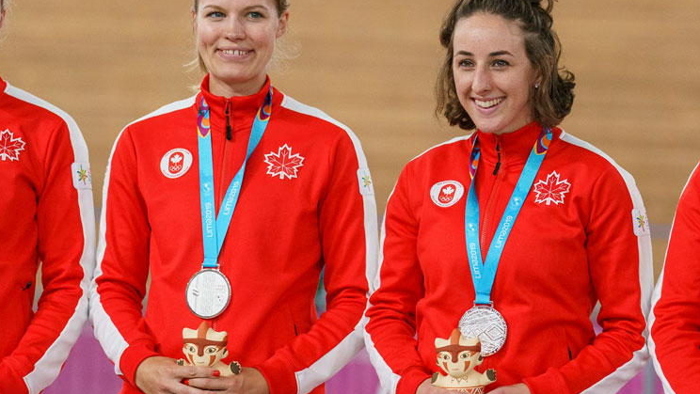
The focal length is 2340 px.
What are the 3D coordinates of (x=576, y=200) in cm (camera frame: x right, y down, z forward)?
(51, 1, 530)

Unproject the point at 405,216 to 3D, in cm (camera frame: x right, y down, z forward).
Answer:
(13, 5, 554)

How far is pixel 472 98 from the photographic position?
17.8 ft

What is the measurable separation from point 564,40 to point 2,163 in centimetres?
1239

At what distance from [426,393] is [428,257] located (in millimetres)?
468

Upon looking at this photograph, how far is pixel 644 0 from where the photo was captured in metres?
17.6

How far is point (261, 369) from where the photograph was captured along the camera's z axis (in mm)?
5140

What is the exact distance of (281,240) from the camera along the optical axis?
541 centimetres

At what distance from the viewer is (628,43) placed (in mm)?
17549

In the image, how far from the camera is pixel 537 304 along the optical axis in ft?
17.0

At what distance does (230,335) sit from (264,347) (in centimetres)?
9

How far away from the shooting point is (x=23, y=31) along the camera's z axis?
1685 centimetres

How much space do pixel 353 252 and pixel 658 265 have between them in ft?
35.7

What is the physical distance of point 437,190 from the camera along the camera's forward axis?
5.49 meters

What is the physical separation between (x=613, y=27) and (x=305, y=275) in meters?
12.3

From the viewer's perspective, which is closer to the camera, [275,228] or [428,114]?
[275,228]

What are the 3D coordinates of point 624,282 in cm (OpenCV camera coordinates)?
(62, 19, 527)

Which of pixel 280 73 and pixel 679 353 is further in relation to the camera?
pixel 280 73

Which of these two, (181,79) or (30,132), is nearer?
(30,132)

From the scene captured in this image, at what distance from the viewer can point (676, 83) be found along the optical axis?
17.5m

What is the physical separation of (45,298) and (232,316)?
1.87 feet
